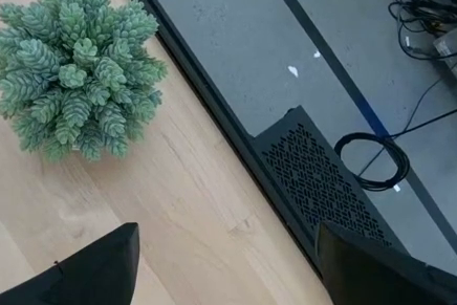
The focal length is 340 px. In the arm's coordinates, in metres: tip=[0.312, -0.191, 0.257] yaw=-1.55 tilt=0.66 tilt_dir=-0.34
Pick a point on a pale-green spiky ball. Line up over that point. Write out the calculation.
Pale-green spiky ball: at (72, 70)
Going straight down, the gripper lands at: (138, 255)
Error right in the picture ≈ -0.067 m
Error up in the picture ≈ 0.125 m
Picture right, in the arm's axes = (cos(yaw), sin(yaw)) = (cos(-1.55), sin(-1.55)) = (0.021, -1.000)
Picture up, in the arm's axes = (-sin(yaw), cos(yaw)) = (1.000, 0.021)
Move = error right × picture right + error up × picture up = -0.067 × (0.021, -1.000) + 0.125 × (1.000, 0.021) = (0.124, 0.070) m
Target = tip + move = (0.312, -0.191) + (0.124, 0.070) = (0.436, -0.121) m
Length of the move = √(0.124² + 0.070²) = 0.142 m
Lined up before moving (within 0.02 m)? 0.142 ≥ 0.02, so no
